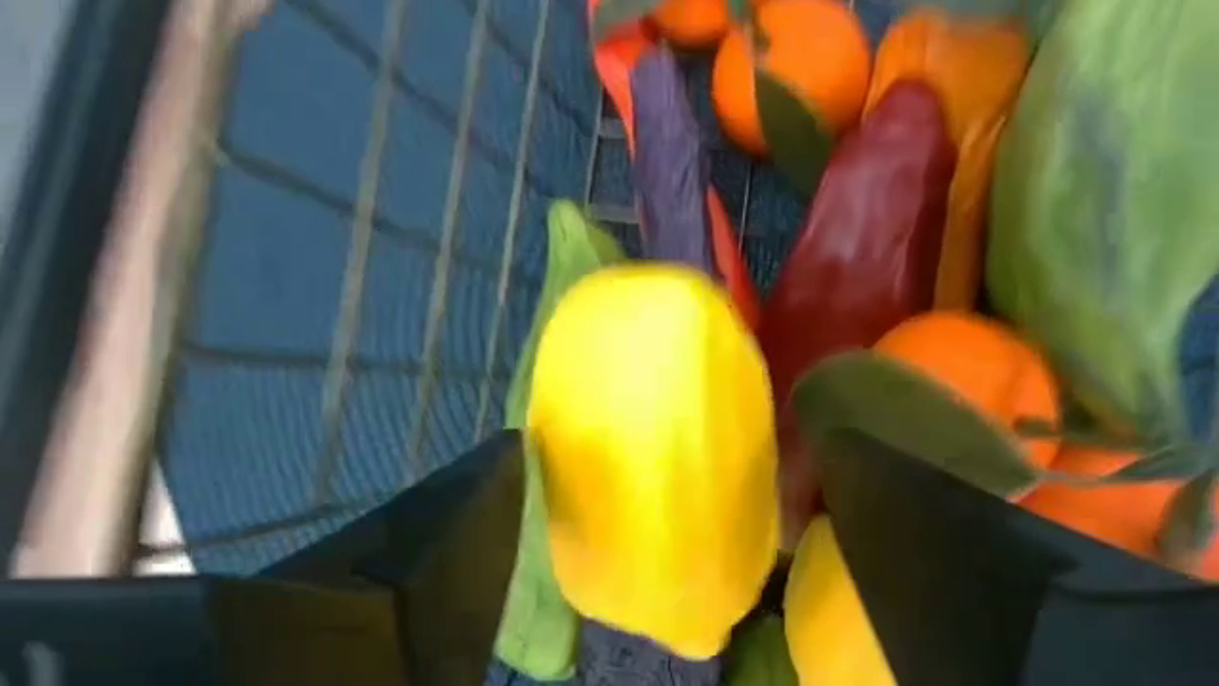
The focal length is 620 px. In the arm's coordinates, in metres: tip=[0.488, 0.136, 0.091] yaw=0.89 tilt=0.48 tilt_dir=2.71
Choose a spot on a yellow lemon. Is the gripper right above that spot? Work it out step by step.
Yellow lemon: at (650, 429)
Where the gripper would land: (672, 457)
Error right in the picture ~ -0.002 m
Error up in the picture ~ 0.005 m
Picture right, in the arm's axes = (cos(yaw), sin(yaw)) = (cos(0.89), sin(0.89)) = (0.629, 0.777)
Picture up, in the arm's axes = (-sin(yaw), cos(yaw)) = (-0.777, 0.629)
Move = error right * picture right + error up * picture up = -0.002 * (0.629, 0.777) + 0.005 * (-0.777, 0.629) = (-0.005, 0.002) m
Goal = tip + move = (0.488, 0.136) + (-0.005, 0.002) = (0.483, 0.138) m
Distance to move = sqrt((-0.005)**2 + 0.002**2) = 0.005 m
Lined up (within 0.02 m)? 0.005 < 0.02, so yes
